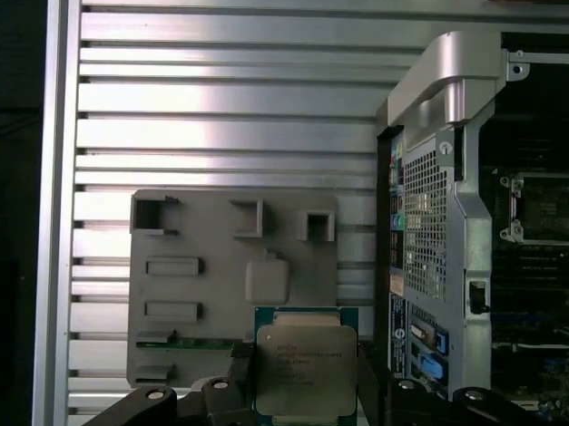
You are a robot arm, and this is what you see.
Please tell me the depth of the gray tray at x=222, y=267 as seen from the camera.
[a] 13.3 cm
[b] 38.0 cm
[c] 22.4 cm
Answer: b
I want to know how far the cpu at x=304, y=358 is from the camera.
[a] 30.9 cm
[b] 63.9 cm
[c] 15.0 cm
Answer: c
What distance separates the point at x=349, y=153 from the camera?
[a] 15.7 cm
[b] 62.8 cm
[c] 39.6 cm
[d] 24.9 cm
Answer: c
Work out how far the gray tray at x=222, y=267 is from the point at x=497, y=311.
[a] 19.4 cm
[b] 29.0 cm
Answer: b
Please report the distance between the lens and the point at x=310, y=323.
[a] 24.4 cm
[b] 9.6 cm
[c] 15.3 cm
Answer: c
